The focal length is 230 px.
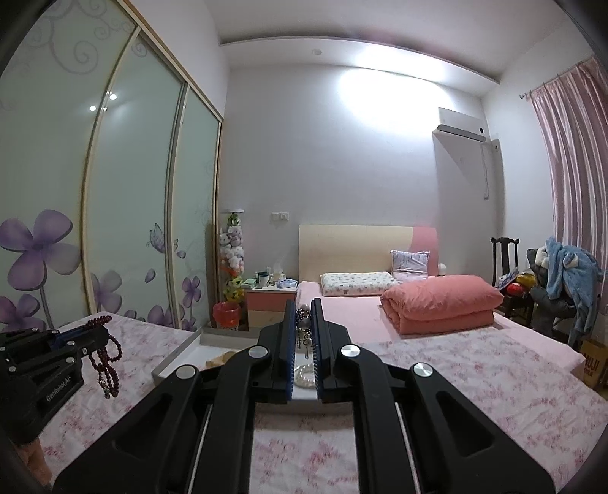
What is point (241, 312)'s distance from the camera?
2.108m

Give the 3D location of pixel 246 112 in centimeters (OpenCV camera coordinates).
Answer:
(-66.4, -156.4, 235.6)

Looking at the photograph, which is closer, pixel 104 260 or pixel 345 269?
pixel 104 260

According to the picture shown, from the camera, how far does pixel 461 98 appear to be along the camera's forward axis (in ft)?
7.397

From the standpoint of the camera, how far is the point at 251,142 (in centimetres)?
237.2

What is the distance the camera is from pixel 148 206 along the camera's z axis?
129.6cm

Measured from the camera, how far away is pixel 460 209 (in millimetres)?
2345

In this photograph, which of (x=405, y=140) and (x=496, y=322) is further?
(x=405, y=140)

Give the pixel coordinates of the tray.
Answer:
(179, 361)

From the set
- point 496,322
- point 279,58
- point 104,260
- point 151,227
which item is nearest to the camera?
point 104,260

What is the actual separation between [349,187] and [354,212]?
0.268 metres

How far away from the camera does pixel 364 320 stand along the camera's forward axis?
140.0 cm

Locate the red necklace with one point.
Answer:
(106,361)

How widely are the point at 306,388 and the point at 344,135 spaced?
2521 mm

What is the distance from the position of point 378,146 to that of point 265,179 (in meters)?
1.294

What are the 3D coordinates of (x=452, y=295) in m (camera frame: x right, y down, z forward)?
(0.838, 0.274, 1.110)

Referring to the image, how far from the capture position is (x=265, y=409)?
0.267 metres

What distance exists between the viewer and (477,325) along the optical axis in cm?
106.7

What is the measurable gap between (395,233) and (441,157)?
1184mm
